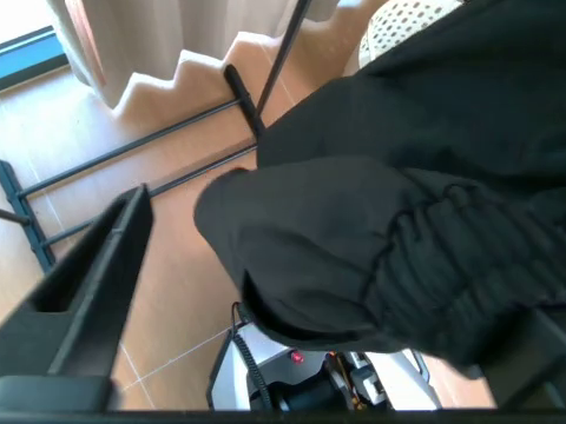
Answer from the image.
(1) how far point (126, 75) from point (179, 236)
Give it in inches.
Solution: 19.5
(2) Give me the depth of point (224, 315). Give it in inches.
Solution: 44.9
(3) I'd like the distance from the camera to point (149, 378). Give it in inches.
Solution: 41.9
(4) Give me the range from the camera to point (126, 75). Give it in inches.
Solution: 43.0
(5) is point (80, 103) closer than 23 inches to the camera
Reply YES or NO.
Solution: NO
(6) More than 22 inches between the camera and point (179, 236)? Reply YES or NO.
Solution: YES
(7) Checking: how far is point (226, 291) from my camera right now? Give it in inches.
Solution: 45.3
